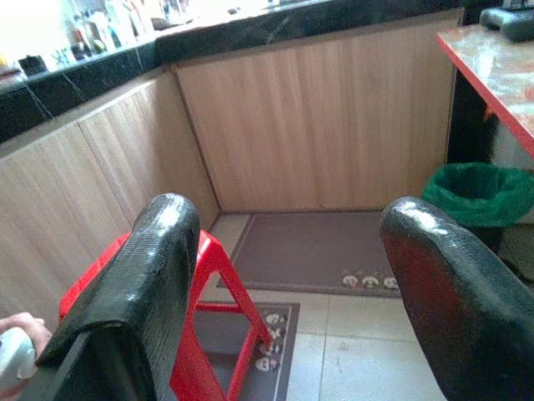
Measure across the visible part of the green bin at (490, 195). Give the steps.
Real size ≈ 25.5 cm
Opposite edges: (447, 164), (521, 218)
Apparent size = √((521 − 447)² + (218 − 164)²) = 92 px
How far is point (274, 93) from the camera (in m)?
1.220
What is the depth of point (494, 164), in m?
1.060
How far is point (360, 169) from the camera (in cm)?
129.7
